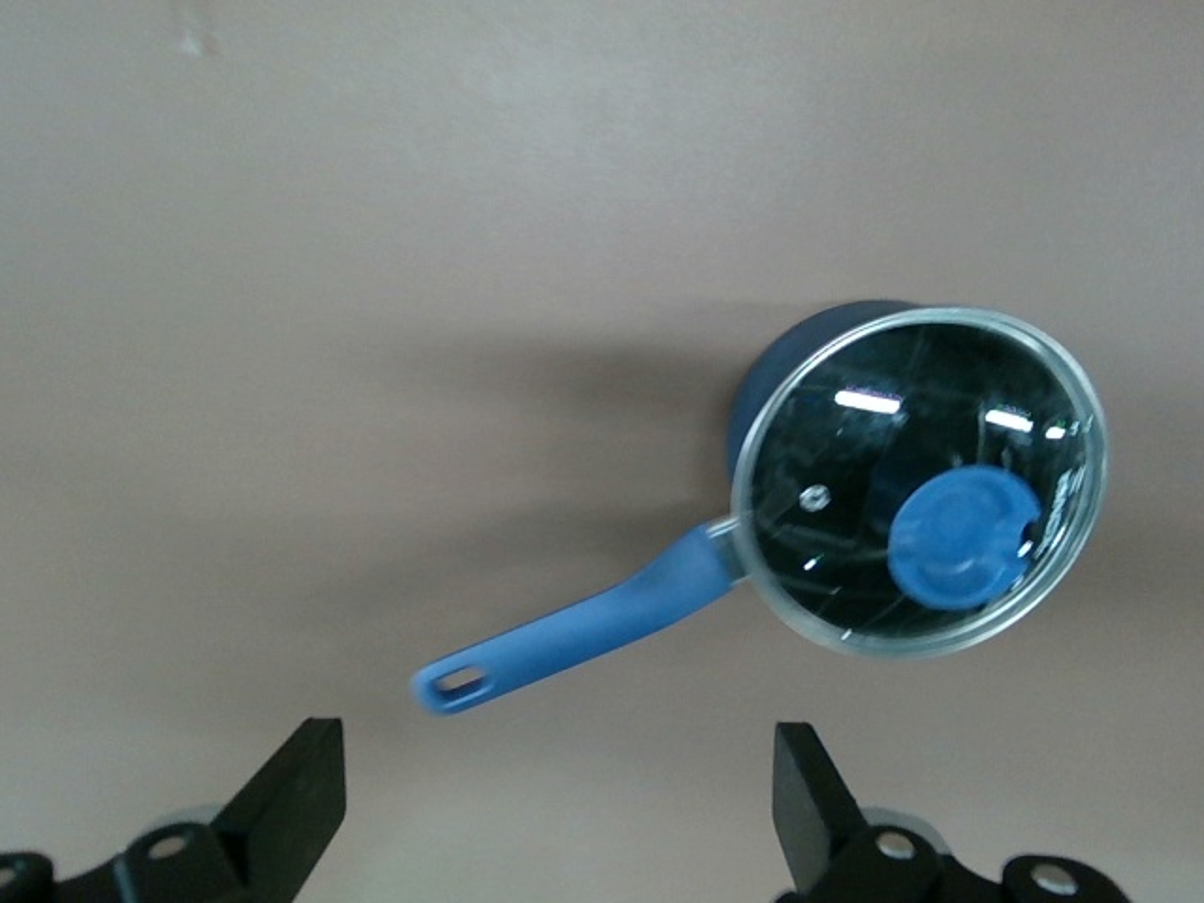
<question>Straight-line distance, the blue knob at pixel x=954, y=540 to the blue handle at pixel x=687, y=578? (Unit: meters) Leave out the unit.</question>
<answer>0.119</answer>
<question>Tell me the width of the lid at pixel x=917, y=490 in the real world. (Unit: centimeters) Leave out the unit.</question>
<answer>17.9</answer>
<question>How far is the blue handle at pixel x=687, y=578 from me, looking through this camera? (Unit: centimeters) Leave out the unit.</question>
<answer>34.9</answer>
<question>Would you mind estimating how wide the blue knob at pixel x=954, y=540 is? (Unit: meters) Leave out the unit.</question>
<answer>0.051</answer>
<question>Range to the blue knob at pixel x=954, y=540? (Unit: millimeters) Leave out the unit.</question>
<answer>296</answer>
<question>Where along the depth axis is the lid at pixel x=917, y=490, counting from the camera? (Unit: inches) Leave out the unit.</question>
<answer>12.7</answer>
